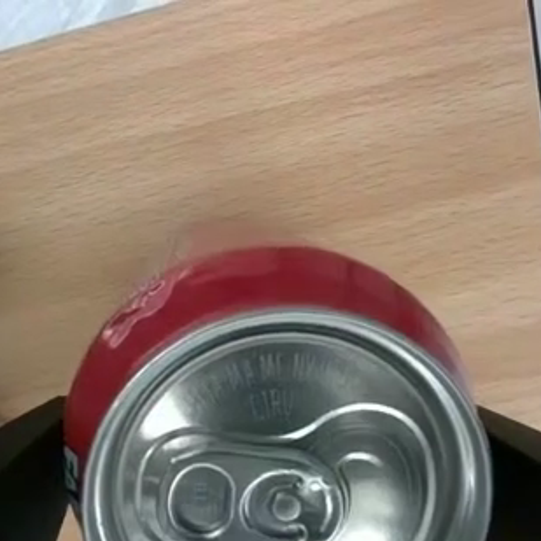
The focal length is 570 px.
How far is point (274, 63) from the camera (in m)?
0.17
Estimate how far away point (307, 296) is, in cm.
7.7
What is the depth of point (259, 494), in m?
0.08
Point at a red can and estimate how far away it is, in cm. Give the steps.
Position in the image: (281, 436)
Edge pixels: (65, 428), (480, 428)
Size in pixels = 480 - 65 = 415 px
Physical size ≈ 5.9 cm
Distance = focal length * physical size / size in pixels = 570 * 5.9 / 415 = 8.1 cm
